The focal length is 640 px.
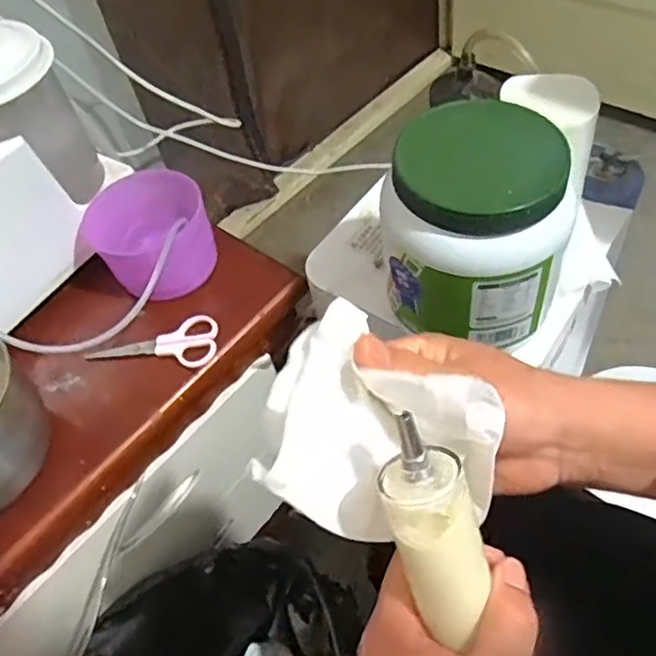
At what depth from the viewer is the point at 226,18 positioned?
1.084m

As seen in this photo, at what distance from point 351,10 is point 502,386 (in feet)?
3.674

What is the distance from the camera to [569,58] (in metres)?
1.113

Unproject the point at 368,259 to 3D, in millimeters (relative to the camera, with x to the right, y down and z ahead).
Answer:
(39, -64, 595)

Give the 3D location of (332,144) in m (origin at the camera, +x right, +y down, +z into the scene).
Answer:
(0.011, -0.379, 1.309)

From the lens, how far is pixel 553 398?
299mm

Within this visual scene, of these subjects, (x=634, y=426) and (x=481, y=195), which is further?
(x=481, y=195)

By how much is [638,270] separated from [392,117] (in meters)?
0.584

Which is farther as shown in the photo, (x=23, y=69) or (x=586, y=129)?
(x=23, y=69)

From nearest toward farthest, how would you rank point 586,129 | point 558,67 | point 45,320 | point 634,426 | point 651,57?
point 634,426, point 586,129, point 45,320, point 651,57, point 558,67

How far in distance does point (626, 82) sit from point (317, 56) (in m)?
0.577

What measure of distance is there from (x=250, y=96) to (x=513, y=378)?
1.033 m

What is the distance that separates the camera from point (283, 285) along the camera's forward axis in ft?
2.021

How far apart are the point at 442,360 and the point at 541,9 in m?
1.013

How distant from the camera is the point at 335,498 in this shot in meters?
0.297

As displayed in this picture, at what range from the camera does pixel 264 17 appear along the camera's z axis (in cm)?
114.6

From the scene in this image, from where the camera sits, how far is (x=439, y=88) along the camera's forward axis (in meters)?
0.651

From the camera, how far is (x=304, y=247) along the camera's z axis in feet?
4.175

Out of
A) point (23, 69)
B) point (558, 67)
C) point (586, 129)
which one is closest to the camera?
point (586, 129)

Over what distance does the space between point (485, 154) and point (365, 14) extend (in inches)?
36.41

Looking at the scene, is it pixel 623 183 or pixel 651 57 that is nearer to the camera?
pixel 623 183

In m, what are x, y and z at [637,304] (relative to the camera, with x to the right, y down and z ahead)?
(0.546, -0.042, 1.086)

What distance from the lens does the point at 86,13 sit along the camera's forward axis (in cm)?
71.8
